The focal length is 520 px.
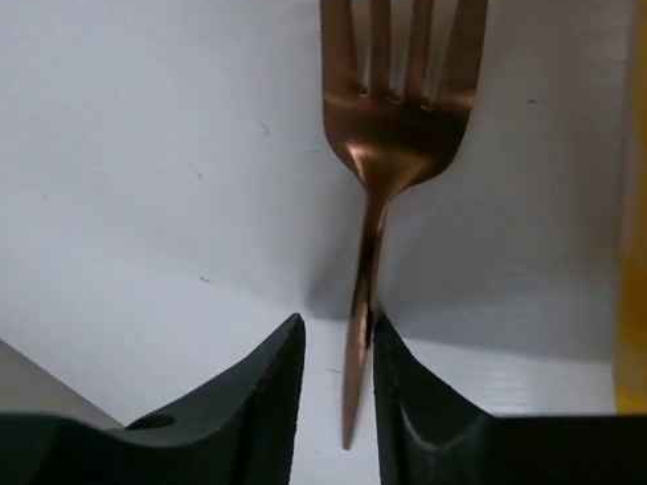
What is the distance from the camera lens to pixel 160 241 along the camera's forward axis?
0.148 metres

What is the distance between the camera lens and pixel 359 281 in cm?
13.3

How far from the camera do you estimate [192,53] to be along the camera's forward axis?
9.9 centimetres

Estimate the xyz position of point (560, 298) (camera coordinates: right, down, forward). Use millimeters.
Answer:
(55, 13, 116)

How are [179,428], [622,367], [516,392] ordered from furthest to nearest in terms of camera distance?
[516,392] → [622,367] → [179,428]

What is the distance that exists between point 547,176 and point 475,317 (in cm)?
4.8

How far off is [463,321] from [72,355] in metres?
0.187

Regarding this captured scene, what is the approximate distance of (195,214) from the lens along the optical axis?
13.4 cm

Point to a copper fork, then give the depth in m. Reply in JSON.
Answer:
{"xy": [400, 125], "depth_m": 0.093}

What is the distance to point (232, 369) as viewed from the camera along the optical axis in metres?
0.102

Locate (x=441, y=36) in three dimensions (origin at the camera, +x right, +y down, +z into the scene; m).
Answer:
(0.019, -0.032, 0.081)

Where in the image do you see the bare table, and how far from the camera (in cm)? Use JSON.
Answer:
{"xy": [132, 139], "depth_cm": 12.1}

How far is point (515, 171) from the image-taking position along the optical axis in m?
0.095

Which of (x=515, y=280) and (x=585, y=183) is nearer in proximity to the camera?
(x=585, y=183)

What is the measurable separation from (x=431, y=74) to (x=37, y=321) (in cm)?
20.2

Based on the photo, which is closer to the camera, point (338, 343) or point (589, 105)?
point (589, 105)

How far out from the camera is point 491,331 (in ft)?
0.435

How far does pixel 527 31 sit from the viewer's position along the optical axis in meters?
0.076

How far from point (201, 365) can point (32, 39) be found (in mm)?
131
